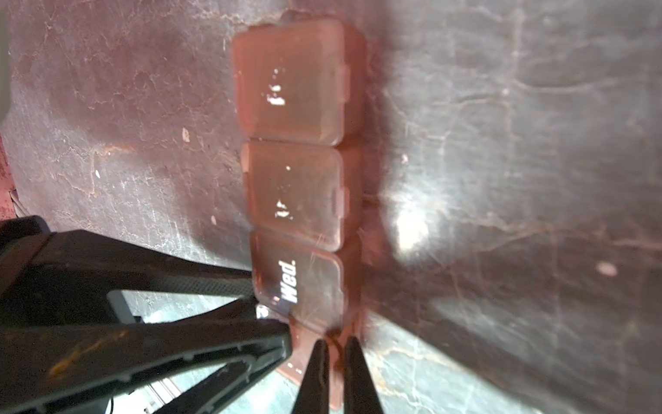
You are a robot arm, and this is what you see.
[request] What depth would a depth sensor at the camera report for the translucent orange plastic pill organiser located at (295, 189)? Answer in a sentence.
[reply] Relative to the camera, the translucent orange plastic pill organiser located at (295, 189) sits at a depth of 8.5 centimeters.
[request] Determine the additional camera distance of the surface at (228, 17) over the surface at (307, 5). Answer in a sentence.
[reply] Seen from the camera, the surface at (228, 17) lies further off than the surface at (307, 5) by about 2.1 centimeters.
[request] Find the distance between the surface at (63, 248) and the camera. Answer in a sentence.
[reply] From the lens, the surface at (63, 248) is about 10.2 centimeters away.
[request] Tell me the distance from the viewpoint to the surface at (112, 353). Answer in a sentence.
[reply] The z-distance from the camera to the surface at (112, 353) is 7.9 centimeters.
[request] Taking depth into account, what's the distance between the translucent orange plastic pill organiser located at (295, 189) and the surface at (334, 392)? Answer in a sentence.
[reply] From the translucent orange plastic pill organiser located at (295, 189) to the surface at (334, 392) it is 6.5 centimeters.
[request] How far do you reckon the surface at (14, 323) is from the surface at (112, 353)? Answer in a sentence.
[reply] The actual distance between the surface at (14, 323) and the surface at (112, 353) is close to 3.6 centimeters.
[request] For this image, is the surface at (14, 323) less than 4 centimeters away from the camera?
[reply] No.
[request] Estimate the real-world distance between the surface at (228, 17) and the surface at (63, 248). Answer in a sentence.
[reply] From the surface at (228, 17) to the surface at (63, 248) it is 9.9 centimeters.
